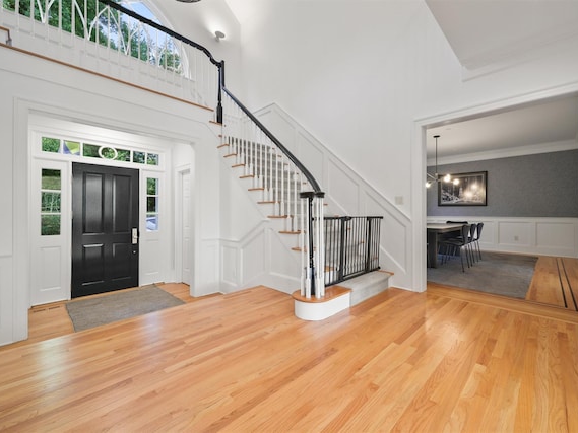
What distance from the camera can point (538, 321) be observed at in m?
2.38

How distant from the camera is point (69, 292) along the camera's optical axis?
414 centimetres

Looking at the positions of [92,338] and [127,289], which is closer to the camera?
[92,338]

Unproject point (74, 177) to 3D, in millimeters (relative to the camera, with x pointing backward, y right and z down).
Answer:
(-4211, -3344, -604)

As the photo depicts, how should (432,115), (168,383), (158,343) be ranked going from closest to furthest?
(168,383), (158,343), (432,115)

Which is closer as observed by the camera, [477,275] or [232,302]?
[232,302]

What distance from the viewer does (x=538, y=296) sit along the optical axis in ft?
10.2

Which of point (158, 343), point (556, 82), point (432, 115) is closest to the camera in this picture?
point (158, 343)

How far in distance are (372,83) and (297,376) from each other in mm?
3902

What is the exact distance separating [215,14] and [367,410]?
283 inches

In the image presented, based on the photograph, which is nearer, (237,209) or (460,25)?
(460,25)

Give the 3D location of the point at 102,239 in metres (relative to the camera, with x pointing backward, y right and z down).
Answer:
(-4.46, -3.10, 0.39)

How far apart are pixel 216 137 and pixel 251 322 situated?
310 centimetres

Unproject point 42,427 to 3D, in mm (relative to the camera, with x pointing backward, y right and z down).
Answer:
(-1280, -1167, 1001)

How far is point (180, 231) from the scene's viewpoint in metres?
5.16

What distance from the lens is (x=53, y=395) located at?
150cm

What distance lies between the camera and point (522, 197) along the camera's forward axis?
662cm

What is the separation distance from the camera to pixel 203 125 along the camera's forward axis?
418cm

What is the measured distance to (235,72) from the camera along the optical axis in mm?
6108

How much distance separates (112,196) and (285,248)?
10.8 feet

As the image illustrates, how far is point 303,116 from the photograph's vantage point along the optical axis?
483cm

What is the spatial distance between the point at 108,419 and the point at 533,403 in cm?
220

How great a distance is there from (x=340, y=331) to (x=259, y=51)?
5908mm
